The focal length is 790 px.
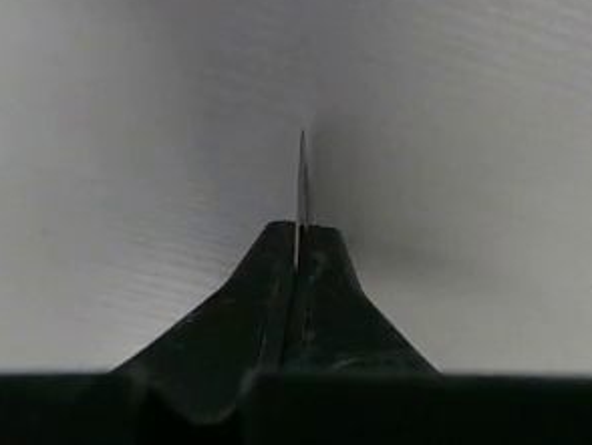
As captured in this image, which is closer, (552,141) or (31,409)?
(31,409)

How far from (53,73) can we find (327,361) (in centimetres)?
8.9

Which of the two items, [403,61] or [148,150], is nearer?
[403,61]

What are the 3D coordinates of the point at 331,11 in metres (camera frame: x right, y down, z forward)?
(0.006, -0.035, 0.128)

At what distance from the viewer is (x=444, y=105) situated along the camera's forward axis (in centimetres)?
14.0

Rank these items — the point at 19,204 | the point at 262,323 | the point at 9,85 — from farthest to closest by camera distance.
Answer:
the point at 19,204 > the point at 9,85 > the point at 262,323

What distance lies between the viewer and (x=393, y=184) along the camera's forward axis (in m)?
0.156

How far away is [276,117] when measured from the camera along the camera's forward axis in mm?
147

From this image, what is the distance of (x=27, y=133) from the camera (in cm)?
16.0

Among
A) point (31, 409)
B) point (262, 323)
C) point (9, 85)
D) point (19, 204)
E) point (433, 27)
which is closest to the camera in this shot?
point (31, 409)

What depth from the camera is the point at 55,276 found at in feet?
0.641

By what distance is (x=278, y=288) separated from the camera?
109mm

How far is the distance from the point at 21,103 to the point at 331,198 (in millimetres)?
64

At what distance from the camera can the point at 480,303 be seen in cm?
18.0

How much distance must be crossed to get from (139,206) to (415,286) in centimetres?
6.3

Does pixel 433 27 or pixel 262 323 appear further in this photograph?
pixel 433 27

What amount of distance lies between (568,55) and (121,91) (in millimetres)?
81

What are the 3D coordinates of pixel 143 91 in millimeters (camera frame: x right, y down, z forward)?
(-28, -25, 147)

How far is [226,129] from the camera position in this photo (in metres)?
0.151

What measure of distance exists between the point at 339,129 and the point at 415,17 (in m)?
0.029

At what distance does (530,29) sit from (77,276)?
0.122 m

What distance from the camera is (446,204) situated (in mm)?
158

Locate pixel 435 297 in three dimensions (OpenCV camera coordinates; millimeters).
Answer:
(32, 17, 180)
